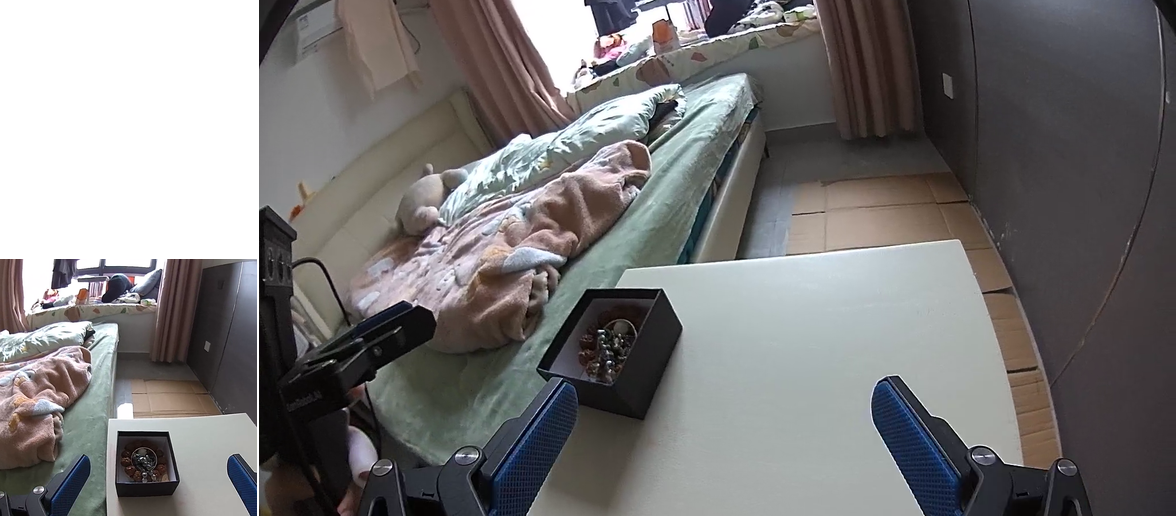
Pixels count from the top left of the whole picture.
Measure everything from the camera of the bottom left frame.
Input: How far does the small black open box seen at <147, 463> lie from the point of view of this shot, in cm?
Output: Close to 27.6 centimeters.
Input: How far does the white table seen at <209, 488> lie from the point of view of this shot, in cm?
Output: Close to 24.5 centimeters.
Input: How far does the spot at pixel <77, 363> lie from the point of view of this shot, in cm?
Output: Close to 62.2 centimeters.
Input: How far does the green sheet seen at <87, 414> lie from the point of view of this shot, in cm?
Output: Close to 43.8 centimeters.
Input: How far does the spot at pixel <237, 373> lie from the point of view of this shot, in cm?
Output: Close to 91.2 centimeters.
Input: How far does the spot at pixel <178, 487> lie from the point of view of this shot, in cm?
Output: Close to 25.8 centimeters.
